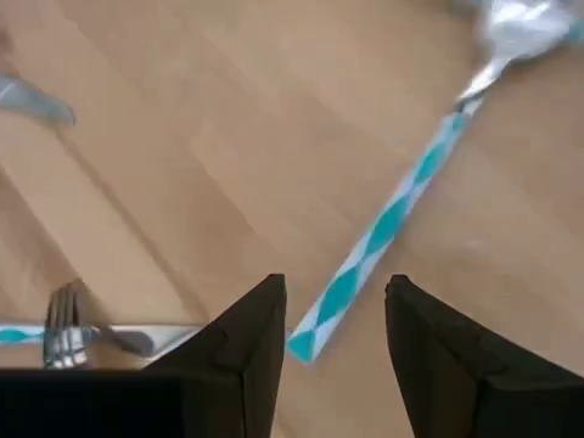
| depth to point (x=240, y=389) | 5 centimetres |
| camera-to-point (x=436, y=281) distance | 17 centimetres |
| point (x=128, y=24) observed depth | 22 centimetres |
